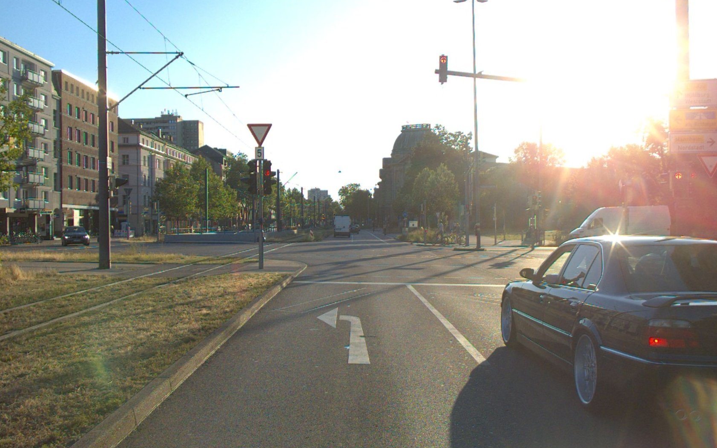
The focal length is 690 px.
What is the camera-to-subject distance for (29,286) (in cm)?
1729

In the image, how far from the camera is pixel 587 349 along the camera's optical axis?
19.1 feet

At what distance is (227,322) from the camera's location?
31.9 ft

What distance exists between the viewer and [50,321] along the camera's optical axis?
11019 millimetres

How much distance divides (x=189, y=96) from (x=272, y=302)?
1220 centimetres

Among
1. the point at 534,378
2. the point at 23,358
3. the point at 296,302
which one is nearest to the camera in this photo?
the point at 534,378

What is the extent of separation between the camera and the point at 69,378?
6.30m

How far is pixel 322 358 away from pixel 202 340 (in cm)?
150

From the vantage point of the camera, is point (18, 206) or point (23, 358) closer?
point (23, 358)

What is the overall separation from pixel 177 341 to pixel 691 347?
583 cm

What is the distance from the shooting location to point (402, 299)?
13.9 metres

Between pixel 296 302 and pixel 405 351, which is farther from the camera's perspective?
pixel 296 302

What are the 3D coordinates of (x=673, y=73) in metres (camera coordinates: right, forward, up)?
(10.42, 22.75, 4.73)

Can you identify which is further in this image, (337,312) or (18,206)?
(18,206)

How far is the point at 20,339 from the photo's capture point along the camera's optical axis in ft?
30.5

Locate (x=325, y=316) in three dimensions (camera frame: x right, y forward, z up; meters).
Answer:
(-0.54, 11.06, -1.42)

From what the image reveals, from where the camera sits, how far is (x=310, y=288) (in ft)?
53.0

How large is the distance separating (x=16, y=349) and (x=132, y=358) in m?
2.02

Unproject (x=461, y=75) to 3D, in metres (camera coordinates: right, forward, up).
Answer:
(3.37, 22.46, 4.64)

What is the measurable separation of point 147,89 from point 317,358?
17.8 meters

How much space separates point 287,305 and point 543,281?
620cm

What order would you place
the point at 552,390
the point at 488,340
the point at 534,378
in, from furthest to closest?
the point at 488,340
the point at 534,378
the point at 552,390

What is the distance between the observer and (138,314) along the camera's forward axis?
11.1 meters
